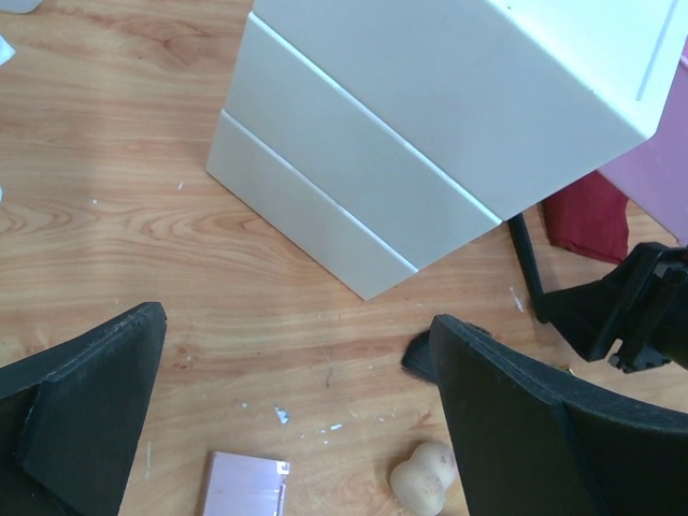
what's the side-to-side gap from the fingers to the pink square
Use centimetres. Left: 3.3 centimetres.
